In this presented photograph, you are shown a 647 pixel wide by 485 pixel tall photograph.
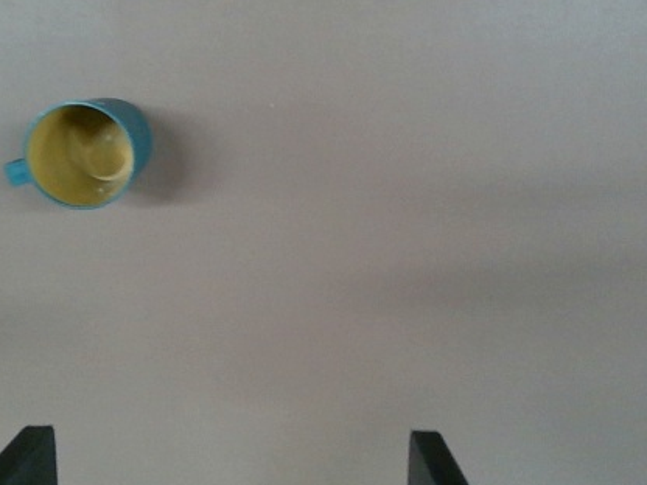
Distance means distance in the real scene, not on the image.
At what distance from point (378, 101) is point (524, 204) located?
0.545ft

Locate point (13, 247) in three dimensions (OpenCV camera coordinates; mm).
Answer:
(-286, 5, 533)

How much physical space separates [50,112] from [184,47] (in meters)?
0.125

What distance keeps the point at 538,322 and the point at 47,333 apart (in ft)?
1.556

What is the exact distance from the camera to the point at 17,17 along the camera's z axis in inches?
18.78

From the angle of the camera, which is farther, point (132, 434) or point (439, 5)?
point (132, 434)

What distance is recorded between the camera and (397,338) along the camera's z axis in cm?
59.3

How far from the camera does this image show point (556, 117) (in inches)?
21.39

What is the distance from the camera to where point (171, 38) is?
1.620ft

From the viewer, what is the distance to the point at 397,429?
0.623m

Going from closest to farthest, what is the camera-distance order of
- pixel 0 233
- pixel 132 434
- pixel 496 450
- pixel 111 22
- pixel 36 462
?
pixel 36 462 → pixel 111 22 → pixel 0 233 → pixel 132 434 → pixel 496 450

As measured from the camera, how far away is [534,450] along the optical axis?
0.645m

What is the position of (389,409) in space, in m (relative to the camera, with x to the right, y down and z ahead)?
(0.065, 0.167, 0.616)

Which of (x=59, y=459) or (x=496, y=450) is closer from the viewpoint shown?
(x=59, y=459)

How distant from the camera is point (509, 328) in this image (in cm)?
60.0

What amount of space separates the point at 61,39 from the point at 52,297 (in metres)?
0.235

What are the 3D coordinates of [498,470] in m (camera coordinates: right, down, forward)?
(0.182, 0.238, 0.649)

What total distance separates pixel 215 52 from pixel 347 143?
5.46 inches

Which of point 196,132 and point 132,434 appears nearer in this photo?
point 196,132

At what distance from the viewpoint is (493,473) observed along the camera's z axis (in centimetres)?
64.9

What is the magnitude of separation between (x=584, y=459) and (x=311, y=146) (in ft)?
1.433

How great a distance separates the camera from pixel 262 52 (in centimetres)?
50.4

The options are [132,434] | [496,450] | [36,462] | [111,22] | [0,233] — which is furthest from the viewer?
[496,450]
